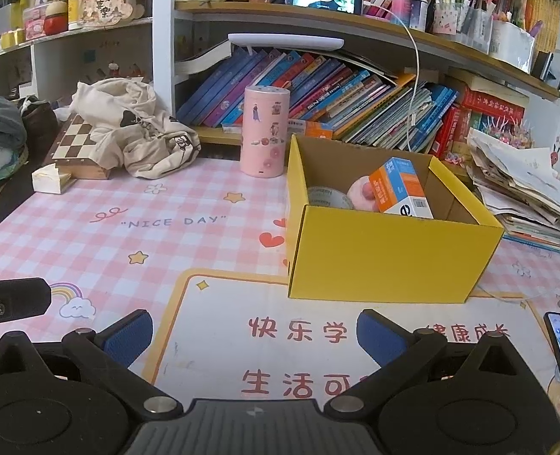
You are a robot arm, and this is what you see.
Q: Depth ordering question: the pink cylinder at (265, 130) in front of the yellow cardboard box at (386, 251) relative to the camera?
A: Nope.
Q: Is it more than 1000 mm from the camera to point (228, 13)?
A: Nope.
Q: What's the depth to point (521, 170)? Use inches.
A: 20.8 in.
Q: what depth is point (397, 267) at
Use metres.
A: 0.325 m.
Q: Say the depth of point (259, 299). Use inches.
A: 13.6 in.
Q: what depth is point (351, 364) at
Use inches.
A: 11.2 in.
